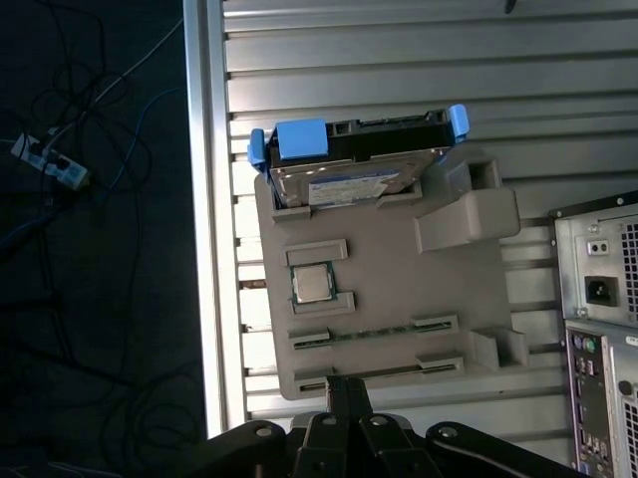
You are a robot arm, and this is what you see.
Operator: How far is the disk near (354, 167) from where the picture was taken (millimeters)?
Robot: 225
Operator: Can you tell how far the grey holder plate near (389, 300) is from the camera (millimeters)?
Robot: 356
Operator: I wonder if the surface at (34, 372) is further away from the camera than the desk near (399, 60). Answer yes or no.
Robot: yes
Operator: I'd like the distance from the camera to the surface at (159, 55). [millimeters]
Robot: 1194
Operator: Let me know the depth of the surface at (97, 393). [millimeters]
Robot: 1127
Operator: In this image, which is closer: the surface at (558, 76) or the surface at (176, 339)?
Robot: surface at (558, 76)
Operator: how far away is the surface at (229, 92) from the camera in this shot
[millimeters]
Robot: 371
